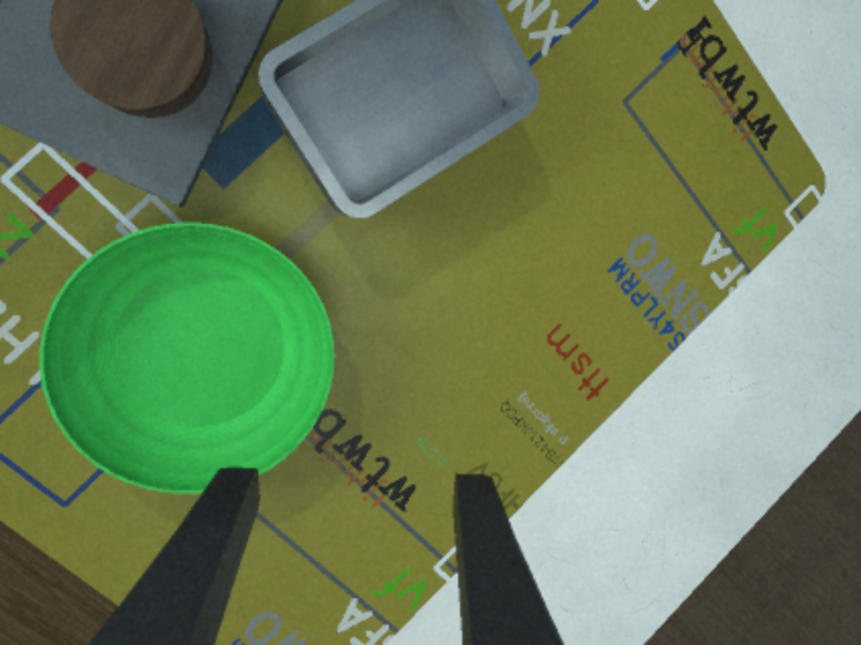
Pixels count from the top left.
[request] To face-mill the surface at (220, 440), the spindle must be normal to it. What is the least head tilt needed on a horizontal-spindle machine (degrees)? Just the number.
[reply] 57
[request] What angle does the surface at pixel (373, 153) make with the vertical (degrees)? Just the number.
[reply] 90
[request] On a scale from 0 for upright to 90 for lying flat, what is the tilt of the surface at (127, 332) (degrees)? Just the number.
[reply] 89
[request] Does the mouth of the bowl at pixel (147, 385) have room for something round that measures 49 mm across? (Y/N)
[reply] Y
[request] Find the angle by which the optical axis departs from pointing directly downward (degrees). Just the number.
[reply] 19
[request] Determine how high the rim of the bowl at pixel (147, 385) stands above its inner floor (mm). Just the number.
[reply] 18
